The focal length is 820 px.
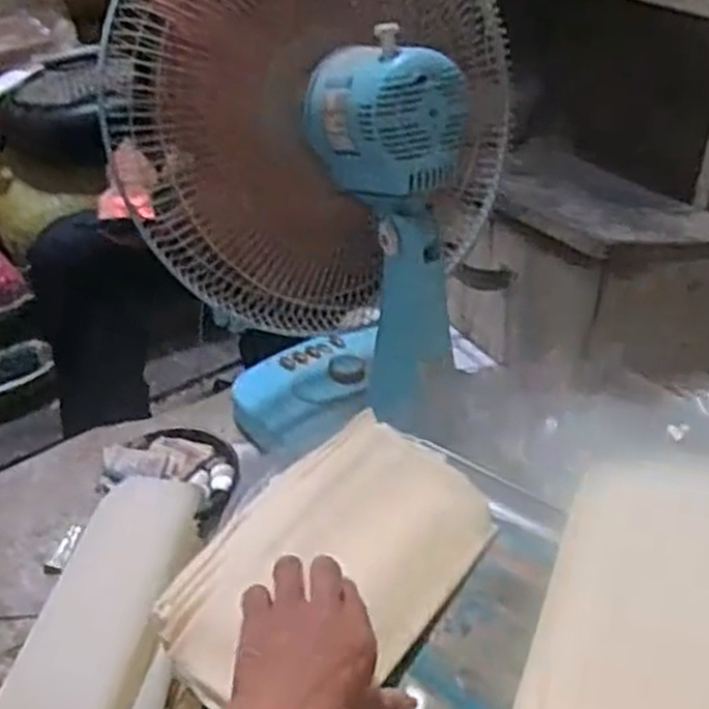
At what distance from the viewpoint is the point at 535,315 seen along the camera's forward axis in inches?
37.58

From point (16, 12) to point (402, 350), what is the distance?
1.34 meters

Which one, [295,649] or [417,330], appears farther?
[417,330]

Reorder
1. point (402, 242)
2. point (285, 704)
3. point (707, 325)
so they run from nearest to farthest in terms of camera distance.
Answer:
point (285, 704) → point (402, 242) → point (707, 325)

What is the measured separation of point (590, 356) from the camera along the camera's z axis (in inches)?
34.99

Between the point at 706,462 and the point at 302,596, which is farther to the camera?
the point at 706,462

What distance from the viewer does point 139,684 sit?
0.59 metres

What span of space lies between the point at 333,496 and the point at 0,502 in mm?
406

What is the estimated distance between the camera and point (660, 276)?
0.89m

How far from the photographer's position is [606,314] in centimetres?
87.8

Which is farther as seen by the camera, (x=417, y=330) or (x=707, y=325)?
(x=707, y=325)

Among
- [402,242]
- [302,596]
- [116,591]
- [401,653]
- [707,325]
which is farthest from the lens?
[707,325]

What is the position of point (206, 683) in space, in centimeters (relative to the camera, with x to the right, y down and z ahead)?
(-8.6, 19.2, 46.8)

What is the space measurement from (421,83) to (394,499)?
322 millimetres

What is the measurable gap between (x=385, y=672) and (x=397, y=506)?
0.393 feet

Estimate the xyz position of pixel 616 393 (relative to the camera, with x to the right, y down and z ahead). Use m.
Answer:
(0.287, 0.044, 0.892)

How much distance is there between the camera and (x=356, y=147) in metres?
0.68

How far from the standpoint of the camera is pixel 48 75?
1.63 meters

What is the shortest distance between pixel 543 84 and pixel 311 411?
738 mm

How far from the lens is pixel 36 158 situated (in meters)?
1.65

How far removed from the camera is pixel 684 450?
0.85 metres

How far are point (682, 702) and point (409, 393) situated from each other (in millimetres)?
411

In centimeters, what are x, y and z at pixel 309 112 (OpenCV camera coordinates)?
(-3.8, -20.9, 72.2)
